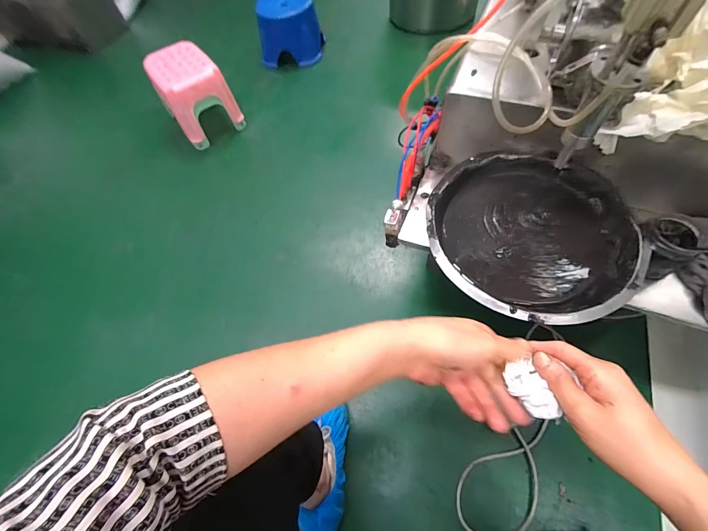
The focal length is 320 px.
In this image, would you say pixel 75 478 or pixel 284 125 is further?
pixel 284 125

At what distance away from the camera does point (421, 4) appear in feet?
4.167

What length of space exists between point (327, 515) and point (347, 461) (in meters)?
0.118

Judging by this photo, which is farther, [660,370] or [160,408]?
[660,370]

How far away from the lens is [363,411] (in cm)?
66.7

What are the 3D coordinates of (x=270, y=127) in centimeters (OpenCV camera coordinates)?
(-28.6, -47.1, 109.6)

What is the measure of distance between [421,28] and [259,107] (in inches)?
30.08

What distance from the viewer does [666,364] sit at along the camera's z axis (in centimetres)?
64.7

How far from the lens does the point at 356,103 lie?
1.147 metres

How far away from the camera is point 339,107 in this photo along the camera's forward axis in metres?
1.139

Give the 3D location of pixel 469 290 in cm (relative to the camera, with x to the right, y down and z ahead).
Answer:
(13.8, 3.0, 38.3)

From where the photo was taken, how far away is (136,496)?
170mm

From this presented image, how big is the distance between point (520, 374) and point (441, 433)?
1.353ft

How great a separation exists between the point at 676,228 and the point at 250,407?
0.552m

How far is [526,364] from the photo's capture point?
0.977 feet

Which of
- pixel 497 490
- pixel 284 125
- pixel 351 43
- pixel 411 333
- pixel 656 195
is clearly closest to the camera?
pixel 411 333

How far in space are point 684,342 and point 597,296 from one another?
45.5cm

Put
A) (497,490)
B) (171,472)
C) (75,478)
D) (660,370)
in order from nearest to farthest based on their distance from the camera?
(75,478), (171,472), (497,490), (660,370)

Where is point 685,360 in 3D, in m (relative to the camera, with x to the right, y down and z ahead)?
(0.645, 0.185, 0.624)

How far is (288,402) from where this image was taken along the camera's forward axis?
226 millimetres

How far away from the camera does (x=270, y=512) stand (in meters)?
0.421

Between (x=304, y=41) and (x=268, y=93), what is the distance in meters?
0.239

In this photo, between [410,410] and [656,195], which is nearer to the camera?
[656,195]
